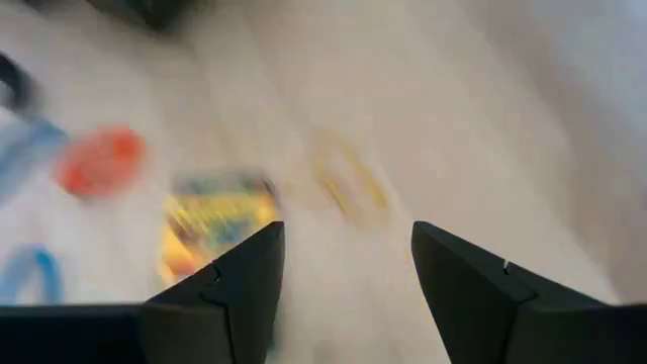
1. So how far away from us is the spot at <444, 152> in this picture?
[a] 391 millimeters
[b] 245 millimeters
b
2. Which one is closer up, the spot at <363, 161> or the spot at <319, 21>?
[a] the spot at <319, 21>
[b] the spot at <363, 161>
b
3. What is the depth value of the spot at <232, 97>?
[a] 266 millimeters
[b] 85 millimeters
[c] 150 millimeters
a
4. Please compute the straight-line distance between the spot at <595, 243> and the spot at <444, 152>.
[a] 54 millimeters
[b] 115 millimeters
b
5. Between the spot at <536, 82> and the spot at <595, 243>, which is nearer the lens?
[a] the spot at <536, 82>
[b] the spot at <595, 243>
b
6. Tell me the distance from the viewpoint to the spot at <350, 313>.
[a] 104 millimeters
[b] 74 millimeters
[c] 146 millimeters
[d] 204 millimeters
d
